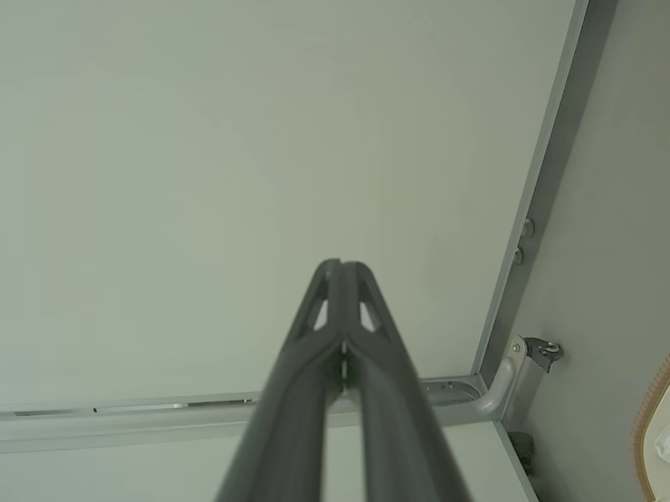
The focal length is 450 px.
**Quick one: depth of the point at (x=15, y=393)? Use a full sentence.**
From the viewpoint of this photo, the point at (x=15, y=393) is 35.5 in away.

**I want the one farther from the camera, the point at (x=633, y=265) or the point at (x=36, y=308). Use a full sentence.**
From the camera's viewpoint, the farther of the point at (x=633, y=265) and the point at (x=36, y=308) is the point at (x=36, y=308).

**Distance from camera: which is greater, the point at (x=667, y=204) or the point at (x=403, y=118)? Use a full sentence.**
In this photo, of the point at (x=667, y=204) and the point at (x=403, y=118), the more distant one is the point at (x=403, y=118).

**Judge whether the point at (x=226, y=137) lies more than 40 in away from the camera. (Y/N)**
N

